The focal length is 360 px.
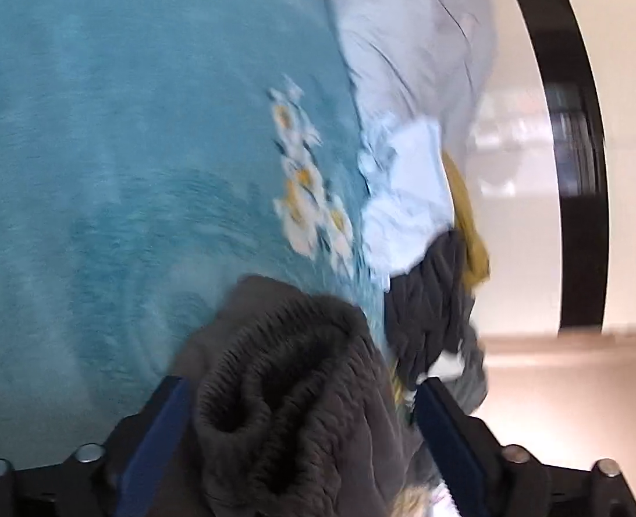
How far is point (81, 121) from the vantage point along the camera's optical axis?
0.466 ft

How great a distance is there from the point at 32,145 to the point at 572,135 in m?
1.847

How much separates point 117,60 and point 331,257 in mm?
280

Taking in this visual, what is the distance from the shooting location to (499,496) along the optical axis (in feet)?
0.190

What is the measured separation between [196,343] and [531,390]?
8.775 feet

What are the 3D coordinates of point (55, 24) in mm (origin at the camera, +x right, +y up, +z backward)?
(-134, 128, -119)

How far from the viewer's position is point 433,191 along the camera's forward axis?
0.489 m

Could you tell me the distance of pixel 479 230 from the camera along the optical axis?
1606 millimetres

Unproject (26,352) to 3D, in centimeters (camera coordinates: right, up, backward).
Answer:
(-12.2, -3.7, -10.9)

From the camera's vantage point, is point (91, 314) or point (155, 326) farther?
point (155, 326)

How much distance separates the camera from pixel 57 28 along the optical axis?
121 mm

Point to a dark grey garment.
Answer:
(293, 432)

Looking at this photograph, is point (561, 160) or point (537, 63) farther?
point (561, 160)

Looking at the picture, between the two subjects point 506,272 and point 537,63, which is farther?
point 506,272

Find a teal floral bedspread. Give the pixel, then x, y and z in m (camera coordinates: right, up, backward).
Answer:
(31, 135), at (-0.129, 0.059, -0.117)

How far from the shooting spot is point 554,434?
6.401 feet

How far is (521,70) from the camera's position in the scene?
121.9 cm

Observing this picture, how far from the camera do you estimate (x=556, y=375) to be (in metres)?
2.049

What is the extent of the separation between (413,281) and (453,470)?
0.465 m
